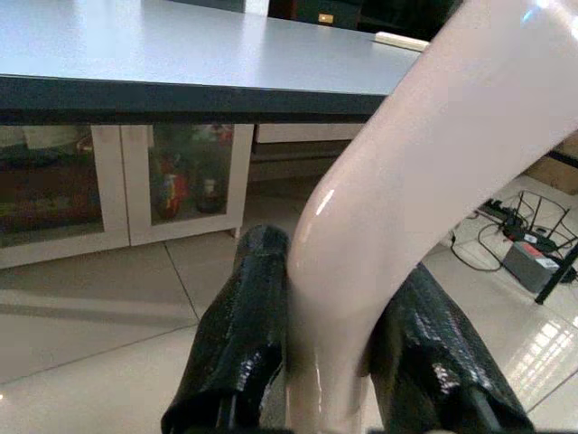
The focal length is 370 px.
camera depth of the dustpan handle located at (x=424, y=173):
5.9 cm.
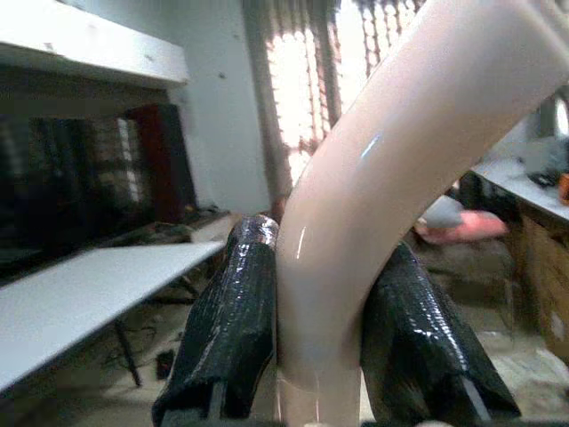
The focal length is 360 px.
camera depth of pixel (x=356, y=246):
6.3 cm.
